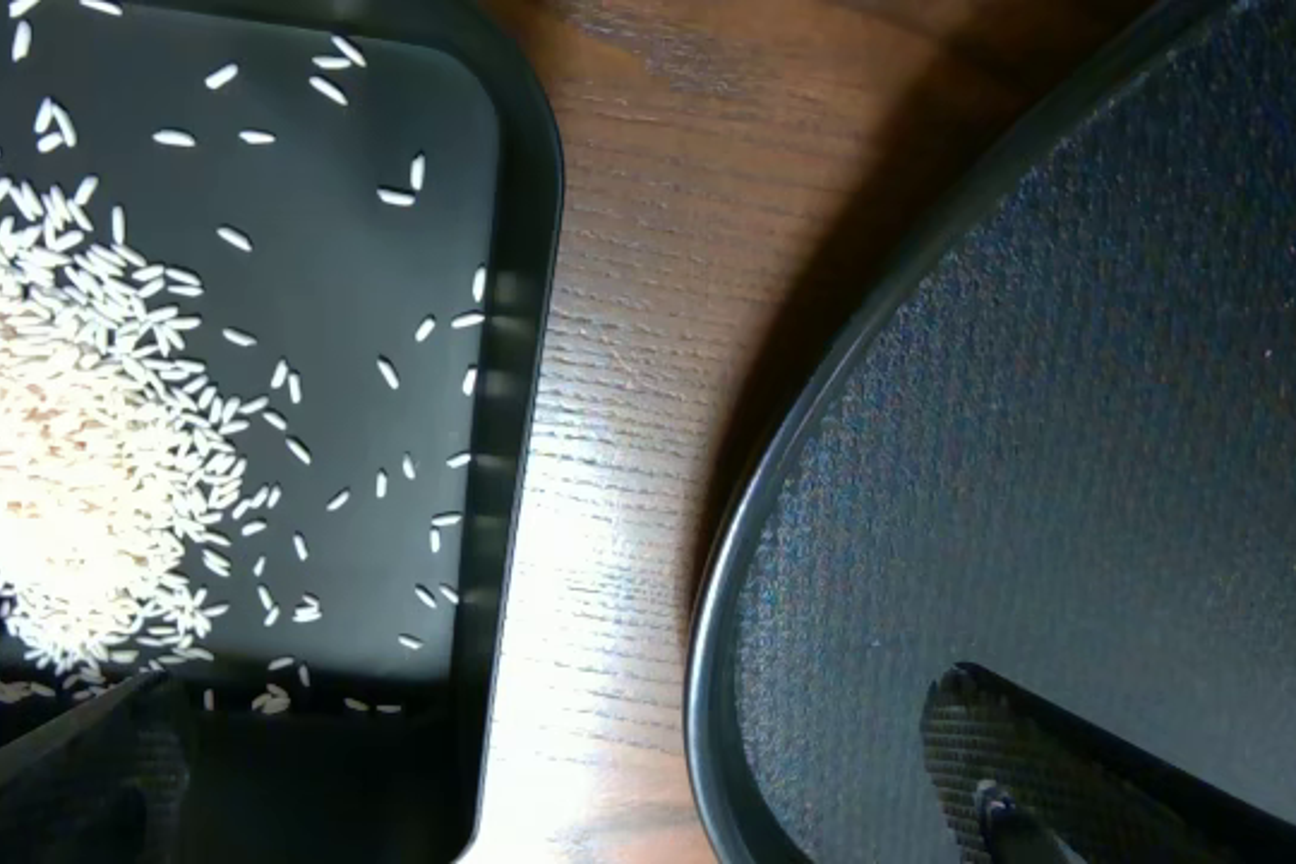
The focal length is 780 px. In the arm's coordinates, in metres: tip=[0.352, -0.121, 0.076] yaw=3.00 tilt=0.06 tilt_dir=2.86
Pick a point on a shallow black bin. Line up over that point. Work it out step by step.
Shallow black bin: pixel (327, 783)
Spot straight below the gripper: (537, 441)
Gap right in the image ≈ -0.053 m
Gap up in the image ≈ -0.094 m
Image right, in the arm's axes = (cos(yaw), sin(yaw)) = (cos(3.00), sin(3.00)) = (-0.990, 0.141)
Image up, in the arm's axes = (-sin(yaw), cos(yaw)) = (-0.141, -0.990)
Move = gap right * image right + gap up * image up = -0.053 * (-0.990, 0.141) + (-0.094) * (-0.141, -0.990) = (0.066, 0.086) m
Target = tip + move = (0.352, -0.121) + (0.066, 0.086) = (0.418, -0.035) m
Length of the move = sqrt(0.066^2 + 0.086^2) = 0.108 m
Lined up before the move (within 0.02 m)? 0.108 >= 0.02, so no
